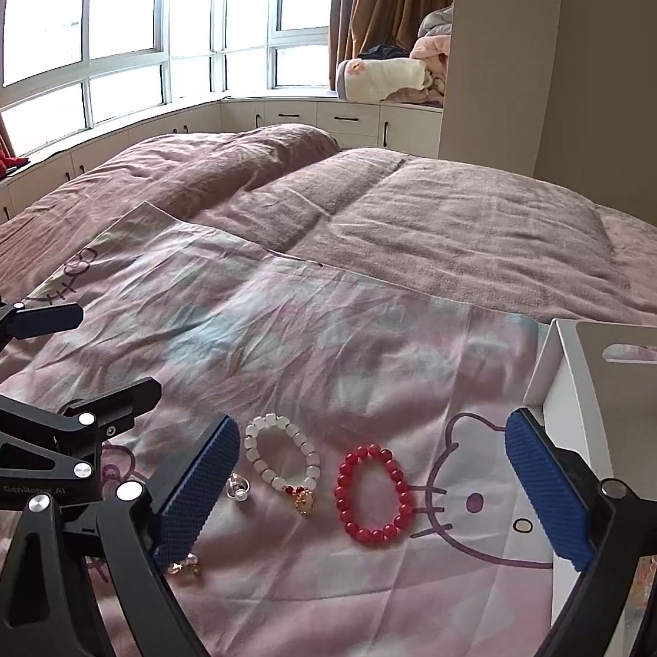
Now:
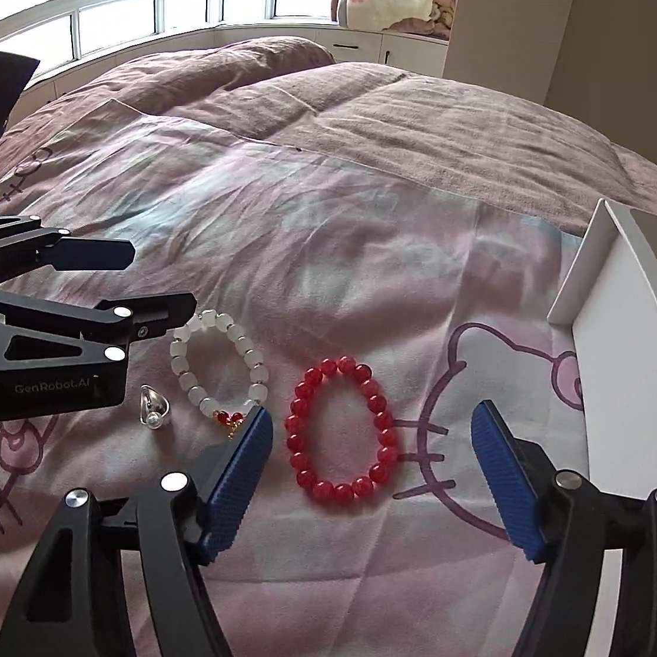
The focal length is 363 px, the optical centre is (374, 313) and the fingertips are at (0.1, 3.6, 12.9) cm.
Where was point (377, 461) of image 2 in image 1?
[398, 513]
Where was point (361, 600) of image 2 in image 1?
[392, 605]
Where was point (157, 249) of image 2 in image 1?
[219, 363]
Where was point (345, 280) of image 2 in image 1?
[369, 386]
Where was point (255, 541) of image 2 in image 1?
[317, 571]
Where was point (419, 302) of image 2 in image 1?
[423, 402]
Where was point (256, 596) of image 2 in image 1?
[319, 608]
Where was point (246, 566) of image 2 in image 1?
[311, 588]
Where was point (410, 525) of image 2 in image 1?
[422, 554]
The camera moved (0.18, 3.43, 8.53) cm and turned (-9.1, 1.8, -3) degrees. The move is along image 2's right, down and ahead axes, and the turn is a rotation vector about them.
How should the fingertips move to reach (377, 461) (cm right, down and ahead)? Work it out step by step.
Match in image 1: (398, 513)
Lens distortion: too large to triangulate
Depth ~ 16.4 cm
Right of the camera ~ 0.1 cm
Down from the camera ~ 7.1 cm
From the fingertips = (right, down, depth) - fingertips = (0.1, 7.1, 16.4) - (0.1, 3.6, 12.9) = (0.0, 3.5, 3.5) cm
Between the fingers? no
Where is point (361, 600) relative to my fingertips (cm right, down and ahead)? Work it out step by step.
Match in image 1: (392, 605)
Lens distortion: too large to triangulate
Depth ~ 12.0 cm
Right of the camera ~ -0.5 cm
Down from the camera ~ 12.3 cm
From the fingertips = (right, down, depth) - fingertips = (-0.5, 12.3, 12.0) - (0.1, 3.6, 12.9) = (-0.6, 8.7, -0.9) cm
Between the fingers? no
